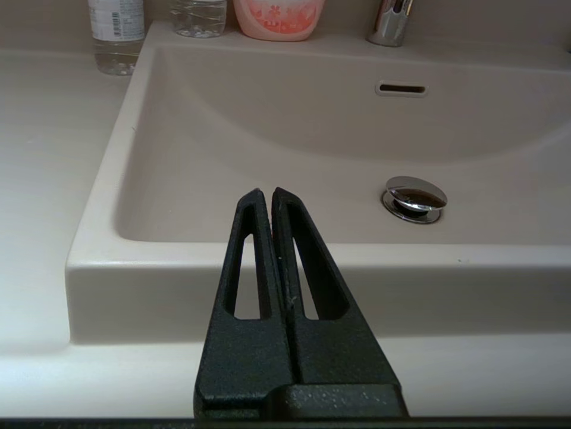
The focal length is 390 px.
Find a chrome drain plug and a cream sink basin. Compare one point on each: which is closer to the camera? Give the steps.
Chrome drain plug: at (414, 200), depth ≈ 40.8 cm
Cream sink basin: at (253, 114), depth ≈ 45.1 cm
Comparison: 40.8 < 45.1
Answer: chrome drain plug
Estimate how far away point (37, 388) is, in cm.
17.6
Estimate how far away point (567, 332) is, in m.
0.219
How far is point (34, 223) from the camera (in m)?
0.263
